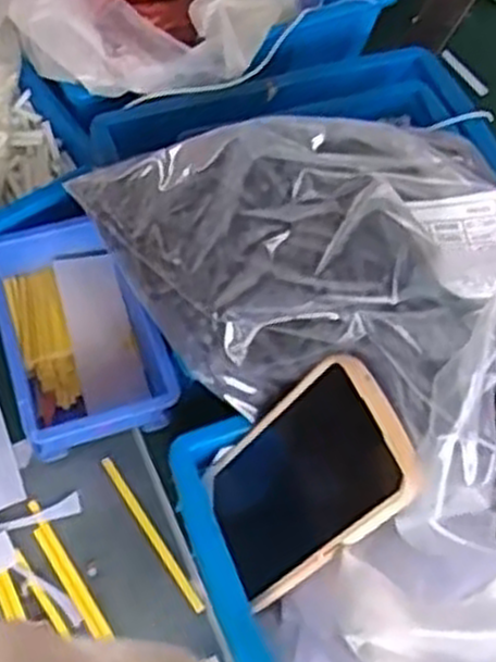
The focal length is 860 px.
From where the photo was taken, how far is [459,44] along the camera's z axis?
775mm

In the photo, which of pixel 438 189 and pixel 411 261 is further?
pixel 438 189

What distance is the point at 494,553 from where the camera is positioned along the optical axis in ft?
1.64

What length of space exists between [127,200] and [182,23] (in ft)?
0.63

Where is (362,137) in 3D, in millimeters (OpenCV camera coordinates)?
(67, -115, 504)

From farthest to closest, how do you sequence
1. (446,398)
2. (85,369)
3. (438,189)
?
1. (85,369)
2. (438,189)
3. (446,398)

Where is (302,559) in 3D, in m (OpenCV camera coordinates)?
(0.028, 0.120, 0.482)

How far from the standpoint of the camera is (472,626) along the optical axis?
0.46m

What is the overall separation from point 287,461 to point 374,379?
0.08 meters

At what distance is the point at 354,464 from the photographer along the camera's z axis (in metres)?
0.45

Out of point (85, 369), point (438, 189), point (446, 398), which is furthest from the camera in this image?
point (85, 369)

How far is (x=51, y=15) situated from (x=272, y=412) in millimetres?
294

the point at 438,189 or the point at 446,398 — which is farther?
the point at 438,189

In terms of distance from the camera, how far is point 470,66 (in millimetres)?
771

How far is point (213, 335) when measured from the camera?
18.74 inches

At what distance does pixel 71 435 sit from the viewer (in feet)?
1.72

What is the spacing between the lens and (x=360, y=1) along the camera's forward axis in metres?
0.67

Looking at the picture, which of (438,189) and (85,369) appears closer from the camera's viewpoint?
(438,189)

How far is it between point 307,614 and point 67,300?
25.6cm

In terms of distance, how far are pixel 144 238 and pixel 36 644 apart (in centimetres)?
31.9

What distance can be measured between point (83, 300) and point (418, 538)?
0.28 m

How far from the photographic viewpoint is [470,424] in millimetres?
368

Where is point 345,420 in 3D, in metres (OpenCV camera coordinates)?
(0.048, 0.044, 0.454)
